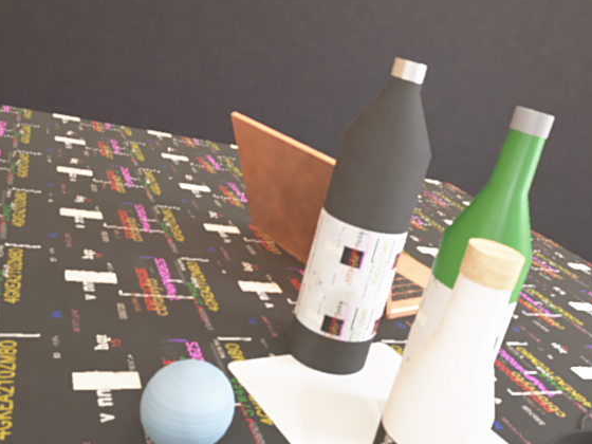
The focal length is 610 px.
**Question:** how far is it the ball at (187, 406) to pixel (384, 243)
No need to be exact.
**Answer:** 239 mm.

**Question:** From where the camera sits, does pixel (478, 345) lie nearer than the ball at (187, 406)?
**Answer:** Yep.

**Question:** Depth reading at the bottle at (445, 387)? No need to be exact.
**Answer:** 320 mm.

